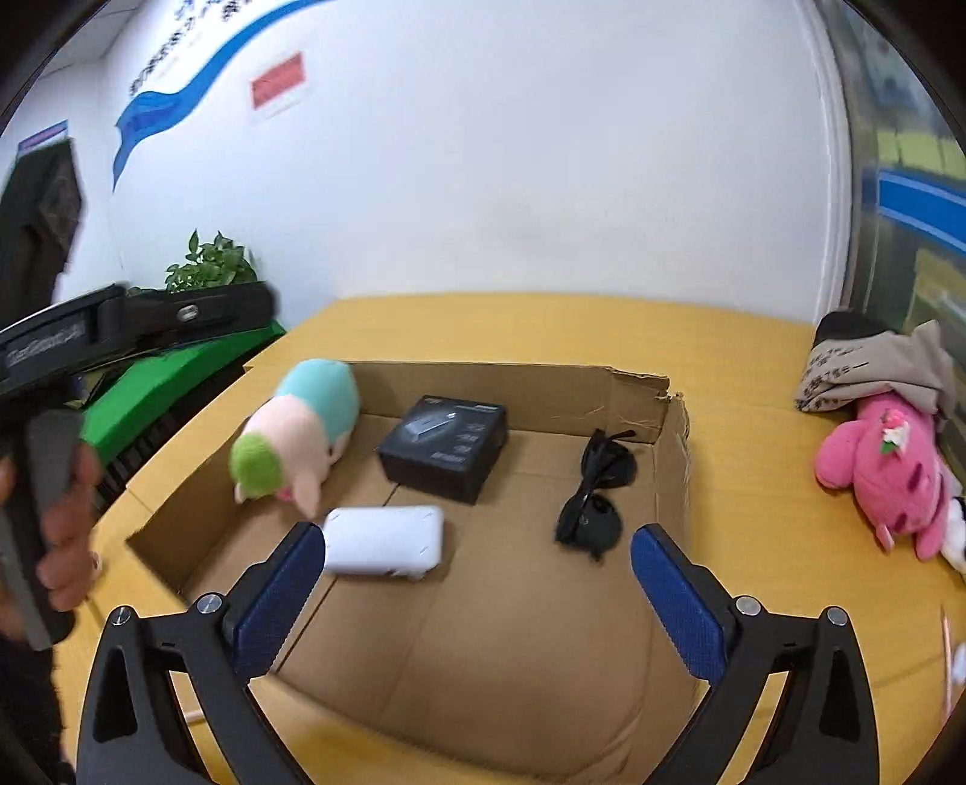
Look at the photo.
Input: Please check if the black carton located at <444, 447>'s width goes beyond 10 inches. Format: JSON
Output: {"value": false}
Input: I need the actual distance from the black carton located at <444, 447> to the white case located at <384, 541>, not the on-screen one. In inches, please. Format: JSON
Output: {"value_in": 4.7}
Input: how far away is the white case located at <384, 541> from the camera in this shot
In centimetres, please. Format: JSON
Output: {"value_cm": 31.9}
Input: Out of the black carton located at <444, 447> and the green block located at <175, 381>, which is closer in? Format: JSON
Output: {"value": "black carton"}
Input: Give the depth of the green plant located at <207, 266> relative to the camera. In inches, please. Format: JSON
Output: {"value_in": 36.9}
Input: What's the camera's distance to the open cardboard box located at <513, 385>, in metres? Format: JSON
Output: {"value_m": 0.446}
